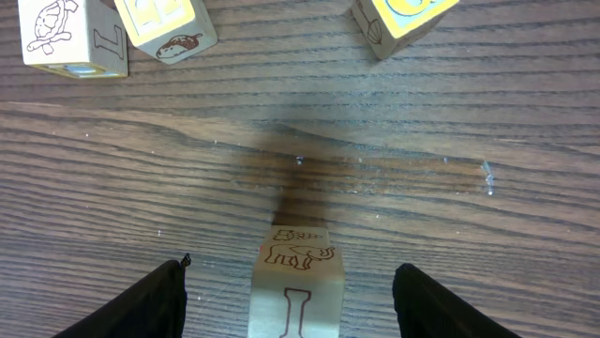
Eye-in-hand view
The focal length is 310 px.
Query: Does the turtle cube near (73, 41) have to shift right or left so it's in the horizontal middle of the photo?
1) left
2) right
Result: 2)
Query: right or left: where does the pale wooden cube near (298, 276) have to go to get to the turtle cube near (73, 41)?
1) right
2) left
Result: 2)
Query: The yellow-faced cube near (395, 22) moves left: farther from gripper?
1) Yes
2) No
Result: 2)
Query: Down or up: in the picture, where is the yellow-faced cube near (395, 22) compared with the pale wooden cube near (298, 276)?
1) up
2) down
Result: 1)
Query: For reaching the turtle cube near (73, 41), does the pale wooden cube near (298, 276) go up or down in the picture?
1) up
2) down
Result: 1)
